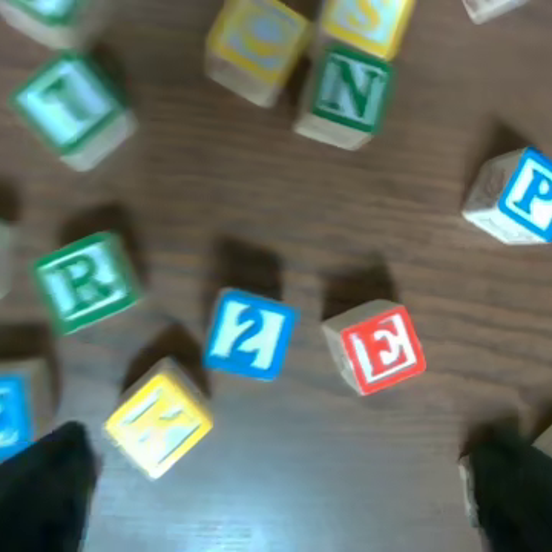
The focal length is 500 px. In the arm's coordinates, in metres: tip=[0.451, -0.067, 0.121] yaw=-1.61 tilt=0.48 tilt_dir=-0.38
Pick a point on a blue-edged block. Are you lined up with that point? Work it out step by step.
Blue-edged block: at (253, 321)
Spot straight below the gripper: (230, 362)
Error right in the image ≈ 0.009 m
Error up in the image ≈ 0.016 m
Image right, in the arm's axes = (cos(yaw), sin(yaw)) = (cos(-1.61), sin(-1.61)) = (-0.039, -0.999)
Image up, in the arm's axes = (-sin(yaw), cos(yaw)) = (0.999, -0.039)
Move = error right * image right + error up * image up = 0.009 * (-0.039, -0.999) + 0.016 * (0.999, -0.039) = (0.016, -0.010) m
Goal = tip + move = (0.451, -0.067) + (0.016, -0.010) = (0.467, -0.077) m
Distance to move = sqrt(0.016^2 + (-0.010)^2) = 0.019 m
Lined up (within 0.02 m)? 0.019 < 0.02, so yes
